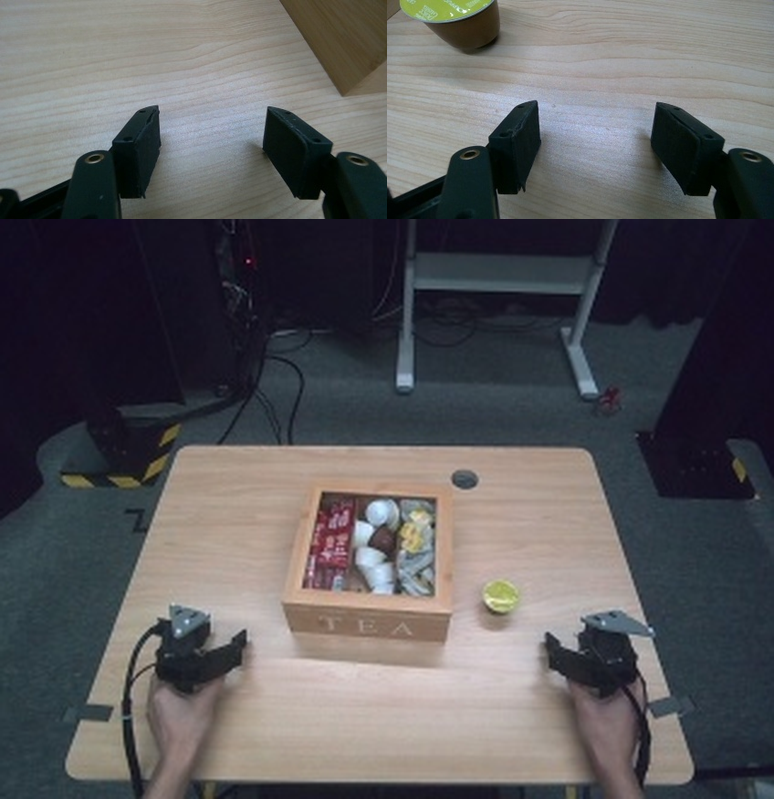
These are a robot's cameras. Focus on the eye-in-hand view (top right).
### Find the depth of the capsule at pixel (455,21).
10.3 centimetres

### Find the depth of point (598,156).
10.3 centimetres

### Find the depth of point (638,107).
11.8 centimetres

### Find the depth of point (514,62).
13.3 centimetres

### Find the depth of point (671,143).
7.7 centimetres

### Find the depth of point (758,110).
11.8 centimetres

